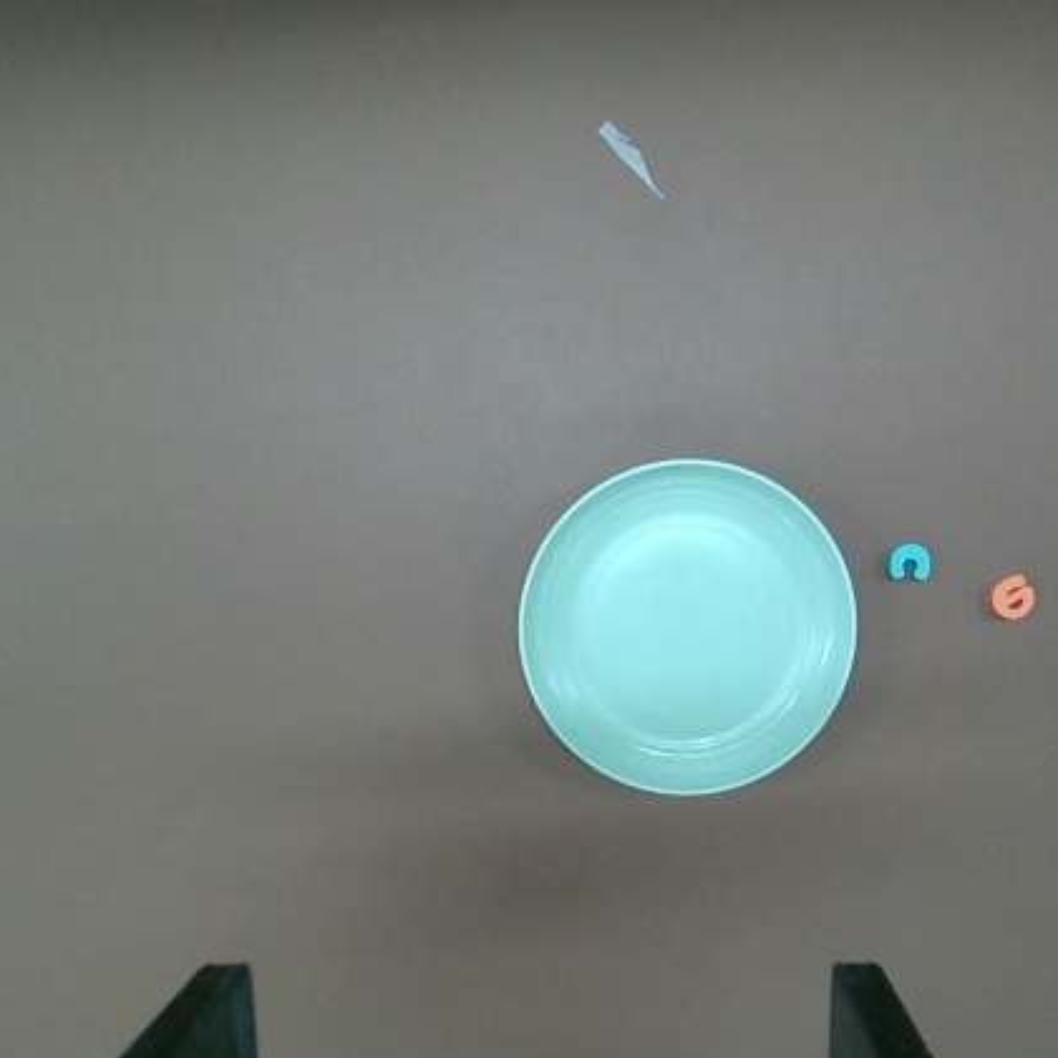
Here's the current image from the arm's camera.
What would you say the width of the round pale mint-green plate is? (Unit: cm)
approximately 19.6 cm
